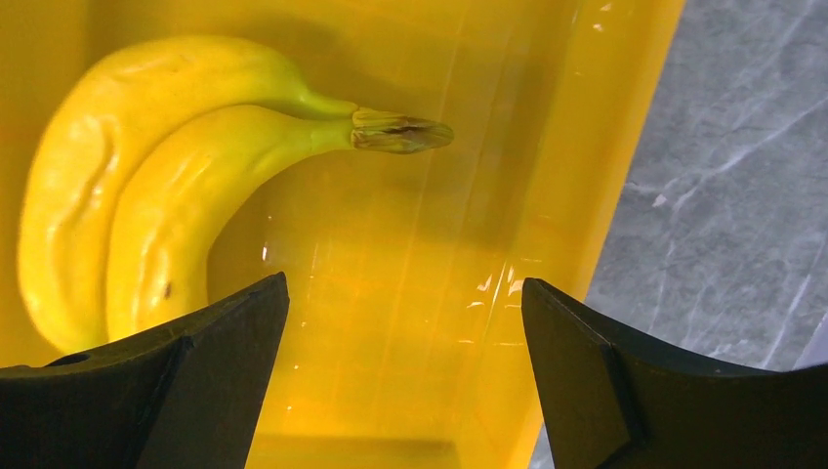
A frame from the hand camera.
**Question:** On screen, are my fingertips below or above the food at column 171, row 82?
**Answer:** Below.

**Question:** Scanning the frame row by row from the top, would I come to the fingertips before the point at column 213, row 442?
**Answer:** Yes.

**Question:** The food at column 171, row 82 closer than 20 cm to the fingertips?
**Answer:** Yes.

